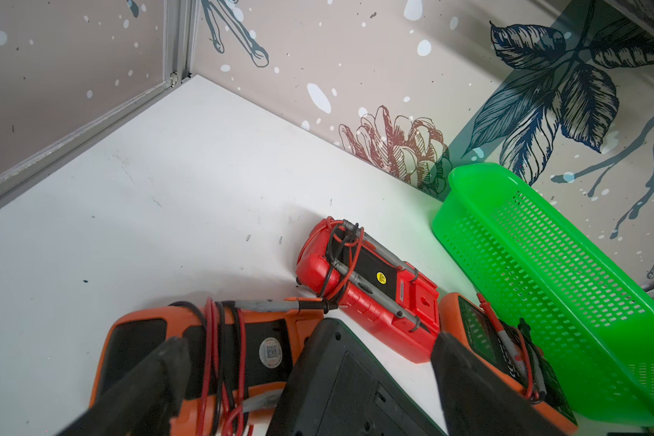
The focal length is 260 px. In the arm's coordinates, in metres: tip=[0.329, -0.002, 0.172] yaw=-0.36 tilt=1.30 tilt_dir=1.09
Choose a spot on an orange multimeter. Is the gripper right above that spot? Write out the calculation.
Orange multimeter: at (465, 321)
Going straight down, the gripper lands at: (241, 407)
Offset right in the image ≈ 0.239 m
Offset up in the image ≈ 0.089 m
Image right, in the arm's axes = (cos(yaw), sin(yaw)) = (cos(-0.36), sin(-0.36)) = (0.936, -0.352)
Image up, in the arm's axes = (-sin(yaw), cos(yaw)) = (0.352, 0.936)
Move = offset right × image right + offset up × image up = 0.239 × (0.936, -0.352) + 0.089 × (0.352, 0.936) = (0.255, -0.001) m
New position = tip + move = (0.329, -0.002) + (0.255, -0.001) = (0.584, -0.003) m
Length of the move = √(0.255² + (-0.001)²) = 0.255 m
Lined up (within 0.02 m)? 0.255 ≥ 0.02, so no
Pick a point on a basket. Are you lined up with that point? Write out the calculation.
Basket: at (612, 359)
Going straight down, the gripper lands at: (241, 407)
Offset right in the image ≈ 0.391 m
Offset up in the image ≈ 0.057 m
Image right, in the arm's axes = (cos(yaw), sin(yaw)) = (cos(-0.36), sin(-0.36)) = (0.936, -0.352)
Image up, in the arm's axes = (-sin(yaw), cos(yaw)) = (0.352, 0.936)
Move = offset right × image right + offset up × image up = 0.391 × (0.936, -0.352) + 0.057 × (0.352, 0.936) = (0.386, -0.084) m
New position = tip + move = (0.329, -0.002) + (0.386, -0.084) = (0.715, -0.086) m
Length of the move = √(0.386² + (-0.084)²) = 0.395 m
Lined up (within 0.02 m)? 0.395 ≥ 0.02, so no
